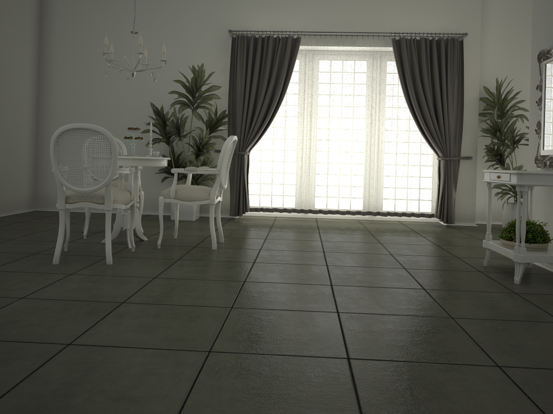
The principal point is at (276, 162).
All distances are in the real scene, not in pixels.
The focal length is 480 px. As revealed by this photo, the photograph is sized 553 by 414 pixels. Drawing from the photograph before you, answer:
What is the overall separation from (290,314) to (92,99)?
555cm

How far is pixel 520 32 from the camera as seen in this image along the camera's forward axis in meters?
6.97

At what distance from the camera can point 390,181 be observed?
22.2ft

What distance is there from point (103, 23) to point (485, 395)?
688 centimetres

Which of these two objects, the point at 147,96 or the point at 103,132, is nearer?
the point at 103,132

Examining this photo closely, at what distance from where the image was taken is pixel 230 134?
6735 mm

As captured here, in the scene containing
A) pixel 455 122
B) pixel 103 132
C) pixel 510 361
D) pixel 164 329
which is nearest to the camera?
pixel 510 361

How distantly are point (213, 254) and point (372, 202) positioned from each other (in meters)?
3.26

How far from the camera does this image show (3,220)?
5.86 m

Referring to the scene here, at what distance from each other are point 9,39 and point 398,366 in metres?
6.49

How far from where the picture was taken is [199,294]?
113 inches

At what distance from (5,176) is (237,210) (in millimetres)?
3117

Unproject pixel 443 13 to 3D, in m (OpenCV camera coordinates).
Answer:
(2.36, -2.11, 6.74)

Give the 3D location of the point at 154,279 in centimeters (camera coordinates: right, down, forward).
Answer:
(-82, 79, 321)

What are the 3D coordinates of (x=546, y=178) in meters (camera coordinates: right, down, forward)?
(1.89, 0.12, 3.34)

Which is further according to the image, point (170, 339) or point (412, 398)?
point (170, 339)

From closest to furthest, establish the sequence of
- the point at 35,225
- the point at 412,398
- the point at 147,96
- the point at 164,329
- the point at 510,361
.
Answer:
the point at 412,398
the point at 510,361
the point at 164,329
the point at 35,225
the point at 147,96

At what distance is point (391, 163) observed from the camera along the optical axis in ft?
22.2

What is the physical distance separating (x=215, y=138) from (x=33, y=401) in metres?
5.47

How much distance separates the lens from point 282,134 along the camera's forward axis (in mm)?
6797

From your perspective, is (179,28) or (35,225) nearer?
(35,225)

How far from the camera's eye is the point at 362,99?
6768mm

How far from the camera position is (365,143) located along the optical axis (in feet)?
22.0
